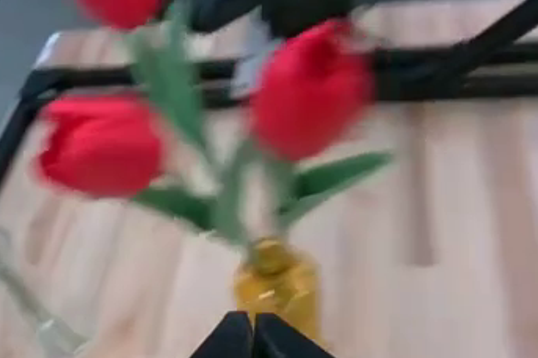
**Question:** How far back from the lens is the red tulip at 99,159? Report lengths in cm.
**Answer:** 16.4 centimetres.

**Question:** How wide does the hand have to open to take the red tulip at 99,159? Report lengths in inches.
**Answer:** Probably around 1.5 inches.

